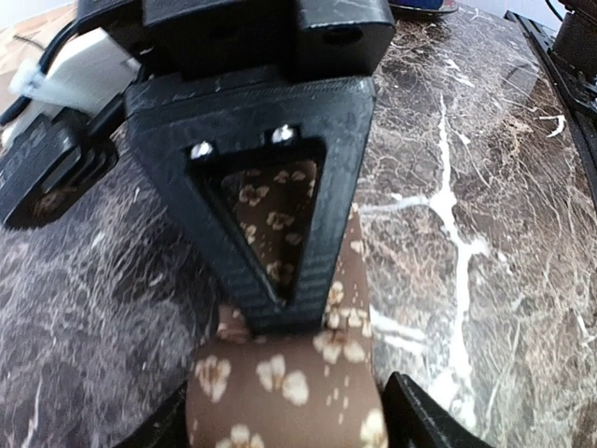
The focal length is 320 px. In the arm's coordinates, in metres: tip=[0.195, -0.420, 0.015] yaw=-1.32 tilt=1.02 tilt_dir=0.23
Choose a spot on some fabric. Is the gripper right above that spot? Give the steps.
Fabric: pixel (301, 391)
Spot straight below the gripper: (298, 394)
Offset right in the image ~ 0.001 m
Offset up in the image ~ -0.001 m
Image right, in the arm's axes = (cos(yaw), sin(yaw)) = (cos(-1.32), sin(-1.32)) = (0.248, -0.969)
Image up, in the arm's axes = (-sin(yaw), cos(yaw)) = (0.969, 0.248)
Move = offset right * image right + offset up * image up = 0.001 * (0.248, -0.969) + (-0.001) * (0.969, 0.248) = (-0.001, -0.001) m
Goal = tip + move = (0.195, -0.420) + (-0.001, -0.001) = (0.194, -0.421) m
Distance to move = sqrt((-0.001)**2 + (-0.001)**2) = 0.001 m
Lined up (within 0.02 m)? 0.001 < 0.02, so yes
